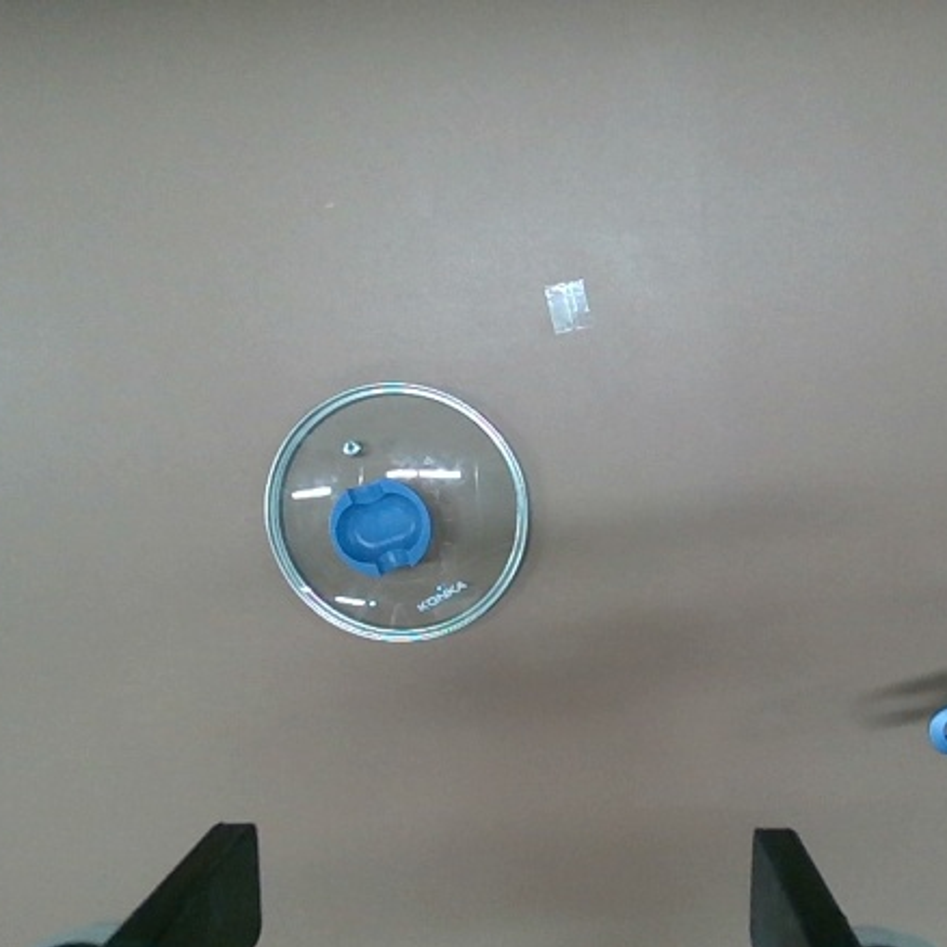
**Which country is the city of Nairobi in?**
Nairobi is in Kenya.

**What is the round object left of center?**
A glass pot lid

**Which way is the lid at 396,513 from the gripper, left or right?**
Left.

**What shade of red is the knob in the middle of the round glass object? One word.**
Blue

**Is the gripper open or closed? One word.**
Open

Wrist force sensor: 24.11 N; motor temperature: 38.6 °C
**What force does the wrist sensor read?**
The wrist force sensor reads 24.11 N.

